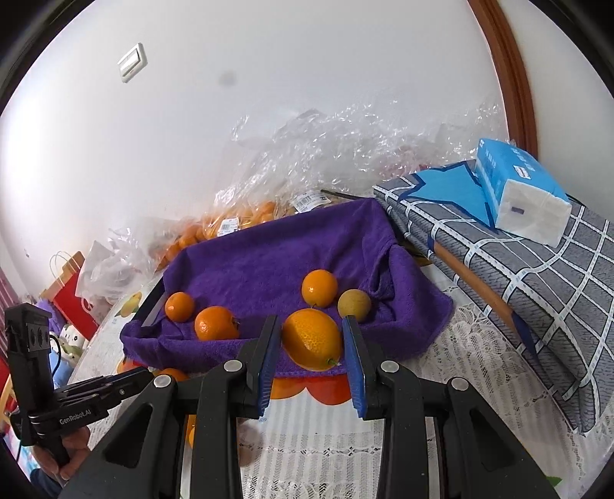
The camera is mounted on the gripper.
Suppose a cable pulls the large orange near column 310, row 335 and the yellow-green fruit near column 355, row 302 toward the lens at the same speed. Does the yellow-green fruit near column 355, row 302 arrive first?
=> no
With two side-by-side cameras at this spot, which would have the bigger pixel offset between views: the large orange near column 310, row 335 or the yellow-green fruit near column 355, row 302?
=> the large orange
